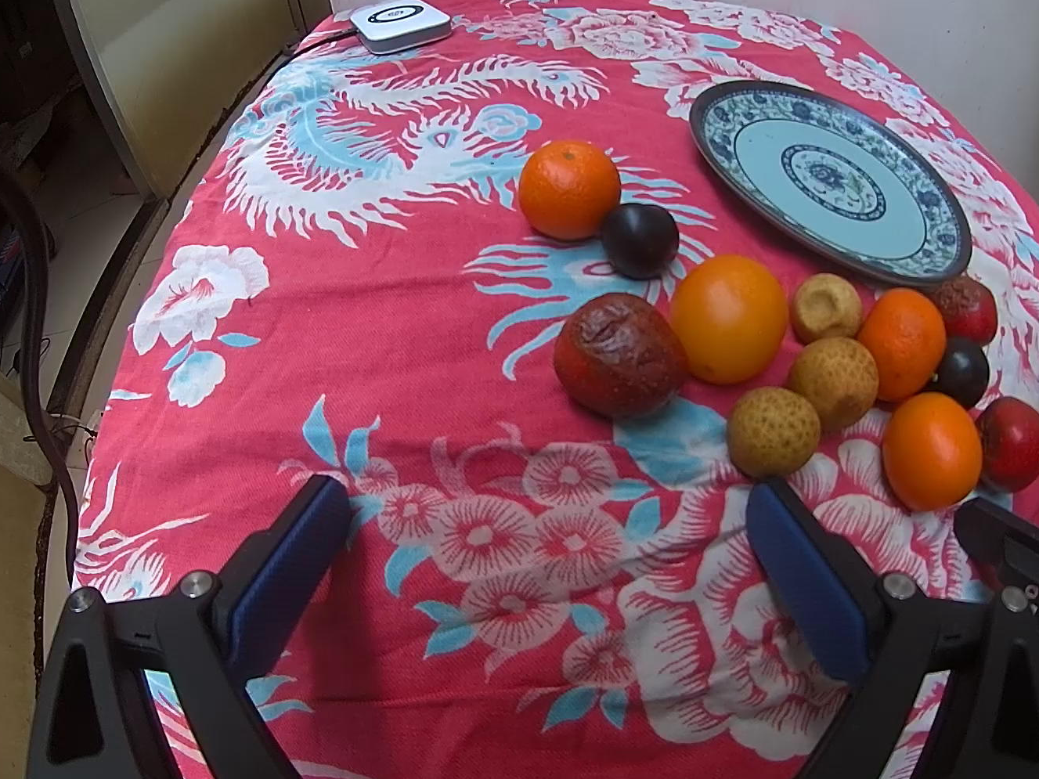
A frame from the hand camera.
Trimming a strip off just one side edge, which side, right or left, would you crop to cut out the wrinkled dark red fruit at (620, 358) but keep the tangerine at (903, 330)?
a: right
b: left
Answer: b
Counting pixel rows from the top of the image, which of the smaller orange at (568, 185) or the wrinkled dark red fruit at (620, 358) has the lower row index?
a: the smaller orange
b: the wrinkled dark red fruit
Answer: a
If the tangerine at (903, 330) stays put and the wrinkled dark red fruit at (620, 358) is nudged so they separate, which way is the wrinkled dark red fruit at (620, 358) nudged, left or right, as the camera sees it?
a: right
b: left
Answer: b
Reading the picture downward from its upper edge, which comes last, the smaller orange at (568, 185) or the tangerine at (903, 330)?
a: the smaller orange
b: the tangerine
Answer: b
